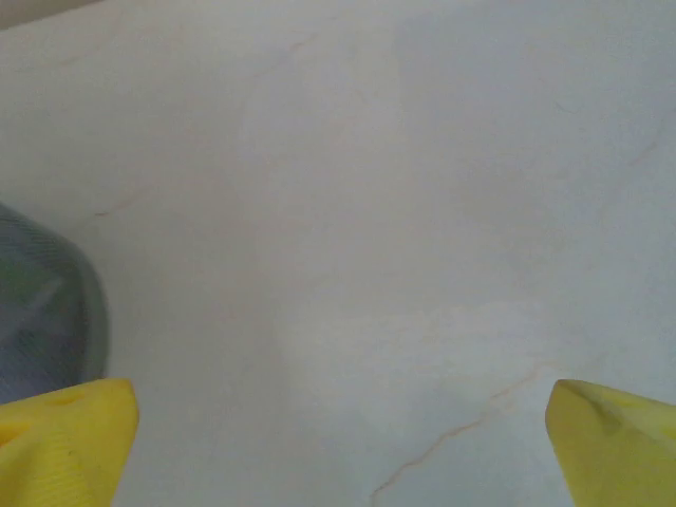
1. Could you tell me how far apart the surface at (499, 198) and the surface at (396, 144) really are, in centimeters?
They're about 7.1 centimeters apart.
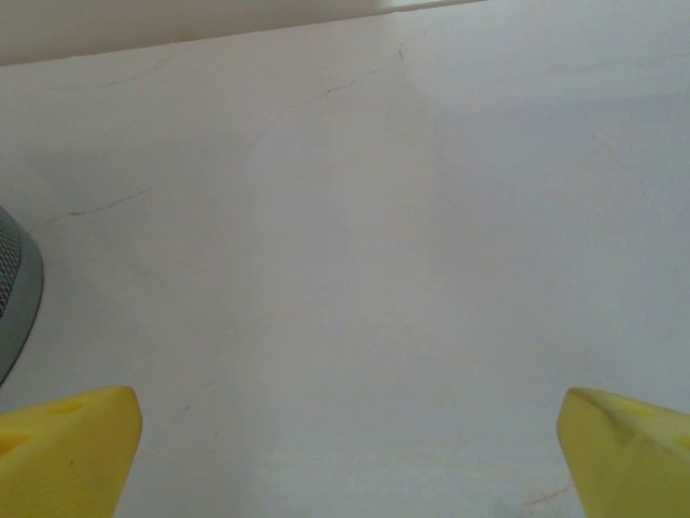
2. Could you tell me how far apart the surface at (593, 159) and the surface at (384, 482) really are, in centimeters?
They're about 19.0 centimeters apart.
